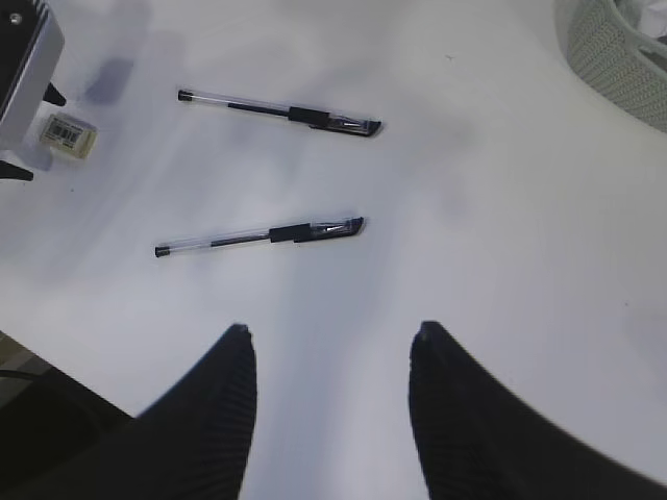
Question: How far above or below the gripper's pointing line is the pen holder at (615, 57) in the wrist camera image? Reply in plain English.
Answer: The vertical component of the pen holder's offset from the gripper axis, in the wrist image, is 38 mm up.

Question: Give the lateral move that would center the gripper on the pen holder. Reply in plain English.
Answer: The lateral offset of the pen holder from the gripper fingertips is 180 mm right.

Question: How far in front of the end effector tip, along its axis, is the pen holder? Reply in plain English.
Answer: The along-axis distance from the fingertips to the pen holder works out to 229 mm.

